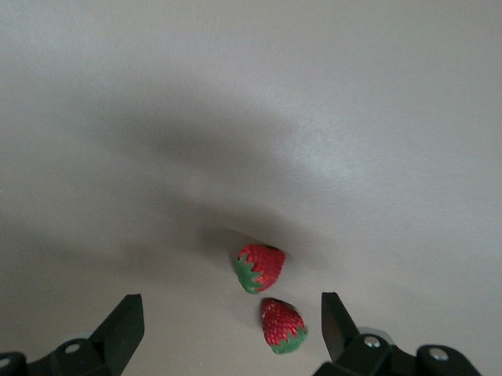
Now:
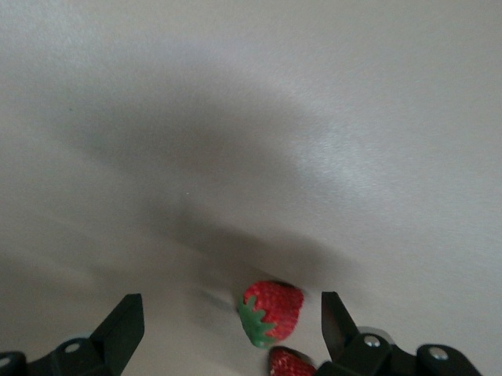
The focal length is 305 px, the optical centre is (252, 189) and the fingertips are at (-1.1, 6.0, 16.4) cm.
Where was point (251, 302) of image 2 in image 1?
[243, 258]
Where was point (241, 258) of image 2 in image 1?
[235, 227]
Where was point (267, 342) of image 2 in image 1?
[256, 288]
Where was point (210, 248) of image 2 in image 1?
[211, 221]
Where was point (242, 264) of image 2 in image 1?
[237, 232]
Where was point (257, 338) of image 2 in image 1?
[248, 284]
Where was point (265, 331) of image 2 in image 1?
[254, 278]
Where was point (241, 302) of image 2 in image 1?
[236, 259]
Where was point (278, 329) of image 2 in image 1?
[264, 276]
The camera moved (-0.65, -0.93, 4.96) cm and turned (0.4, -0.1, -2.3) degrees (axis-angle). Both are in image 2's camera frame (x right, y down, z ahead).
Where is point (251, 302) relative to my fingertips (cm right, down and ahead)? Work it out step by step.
Match in image 1: (243, 258)
Lens distortion: small
Corrected for the turn = (243, 258) rotated by (-0.4, 0.1, 2.3) degrees = (241, 260)
Parallax in y = 260 - 302 = -42 px
Pixels from centre = 260 - 189 = 71 px
Depth = (focal length * move down - pixels from centre * move ahead) / parallax = (305 * (-0.93) - 71 * 4.96) / (-42) = (-283.65 - 352.16) / (-42) = -635.81 / (-42) = 15.1 cm
Right of the camera = (x - centre x) * depth / focal length = (251 - 252) * 15.1 / 305 = 0.0 cm
Down from the camera = (y - centre y) * depth / focal length = (302 - 189) * 15.1 / 305 = 5.6 cm
Offset = (right, down, depth) - fingertips = (0.0, 5.6, 15.1) - (-1.1, 6.0, 16.4) = (1.1, -0.4, -1.3) cm
Between the fingers? yes
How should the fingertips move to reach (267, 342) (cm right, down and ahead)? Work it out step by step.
Match in image 1: (256, 288)
Lens distortion: small
Corrected for the turn = (256, 288) rotated by (-0.4, 0.1, 2.3) degrees = (253, 290)
Parallax in y = 290 - 342 = -52 px
Pixels from centre = 290 - 189 = 101 px
Depth = (focal length * move down - pixels from centre * move ahead) / parallax = (305 * (-0.93) - 101 * 4.96) / (-52) = (-283.65 - 500.96) / (-52) = -784.61 / (-52) = 15.1 cm
Right of the camera = (x - centre x) * depth / focal length = (267 - 252) * 15.1 / 305 = 0.7 cm
Down from the camera = (y - centre y) * depth / focal length = (342 - 189) * 15.1 / 305 = 7.6 cm
Offset = (right, down, depth) - fingertips = (0.7, 7.6, 15.1) - (-1.1, 6.0, 16.4) = (1.8, 1.6, -1.3) cm
Between the fingers? maybe
